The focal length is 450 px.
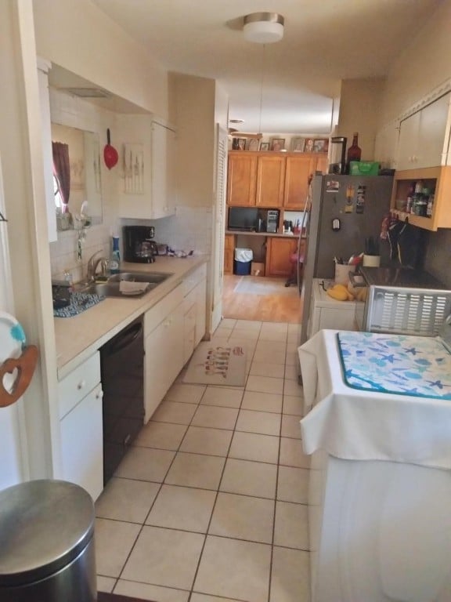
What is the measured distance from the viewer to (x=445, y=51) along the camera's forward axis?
6.81 feet

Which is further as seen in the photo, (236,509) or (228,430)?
(228,430)

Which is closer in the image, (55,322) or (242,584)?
(242,584)

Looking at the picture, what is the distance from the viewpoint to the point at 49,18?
1.92 m

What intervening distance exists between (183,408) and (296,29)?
2.48 metres

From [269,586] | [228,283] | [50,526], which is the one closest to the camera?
[50,526]

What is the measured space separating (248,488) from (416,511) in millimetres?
1026

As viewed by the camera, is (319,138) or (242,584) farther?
(319,138)

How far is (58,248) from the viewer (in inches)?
104

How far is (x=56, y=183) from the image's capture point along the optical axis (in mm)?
2555

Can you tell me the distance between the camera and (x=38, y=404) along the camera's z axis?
1.52 meters

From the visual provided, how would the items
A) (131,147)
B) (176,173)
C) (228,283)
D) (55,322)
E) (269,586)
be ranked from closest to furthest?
(269,586) → (55,322) → (131,147) → (176,173) → (228,283)

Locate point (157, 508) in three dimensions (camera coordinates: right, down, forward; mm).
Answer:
(-327, 1001, 2152)

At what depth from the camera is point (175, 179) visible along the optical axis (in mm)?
4082

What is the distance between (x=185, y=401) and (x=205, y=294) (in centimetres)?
131

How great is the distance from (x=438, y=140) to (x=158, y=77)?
7.72 feet

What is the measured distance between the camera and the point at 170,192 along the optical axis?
3920mm

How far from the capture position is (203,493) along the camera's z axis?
2264 millimetres

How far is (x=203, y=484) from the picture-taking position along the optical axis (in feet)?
7.66

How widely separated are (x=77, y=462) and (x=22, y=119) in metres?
1.31

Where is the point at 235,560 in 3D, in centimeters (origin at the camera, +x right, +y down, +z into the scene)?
(4, 109, 187)

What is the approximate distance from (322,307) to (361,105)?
201cm

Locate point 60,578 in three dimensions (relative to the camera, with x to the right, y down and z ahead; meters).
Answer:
(-0.43, 0.73, 1.17)
